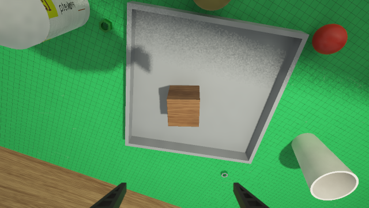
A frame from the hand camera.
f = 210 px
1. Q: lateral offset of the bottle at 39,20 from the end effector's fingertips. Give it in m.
0.134 m to the left.
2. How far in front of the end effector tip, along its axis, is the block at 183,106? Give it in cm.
18.8 cm.
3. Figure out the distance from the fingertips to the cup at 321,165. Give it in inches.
11.3 in.
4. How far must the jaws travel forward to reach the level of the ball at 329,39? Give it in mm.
154 mm.
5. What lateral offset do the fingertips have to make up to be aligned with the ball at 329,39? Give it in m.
0.191 m to the right.
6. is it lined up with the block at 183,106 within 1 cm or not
No.
